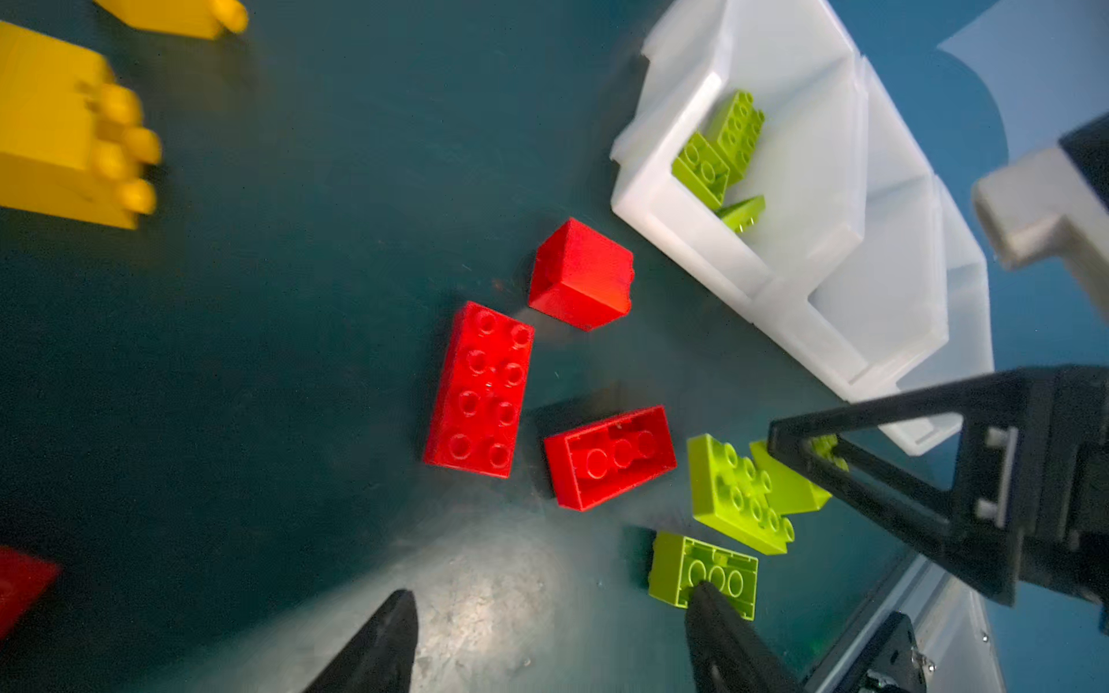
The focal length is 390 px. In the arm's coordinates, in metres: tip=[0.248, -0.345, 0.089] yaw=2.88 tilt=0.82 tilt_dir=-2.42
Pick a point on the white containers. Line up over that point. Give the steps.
White containers: at (677, 216)
Going straight down, the gripper lands at: (445, 543)
Offset right in the picture ≈ 0.100 m
Offset up in the picture ≈ 0.143 m
Picture right, in the arm's axes = (cos(yaw), sin(yaw)) = (cos(2.88), sin(2.88)) = (-0.966, 0.259)
Picture up, in the arm's axes = (-sin(yaw), cos(yaw)) = (-0.259, -0.966)
Move = offset right × picture right + offset up × picture up = 0.100 × (-0.966, 0.259) + 0.143 × (-0.259, -0.966) = (-0.134, -0.112) m
Goal = tip + move = (0.248, -0.345) + (-0.134, -0.112) = (0.114, -0.457) m
Length of the move = √((-0.134)² + (-0.112)²) = 0.175 m
Lined up already (within 0.02 m)? 0.175 ≥ 0.02, so no
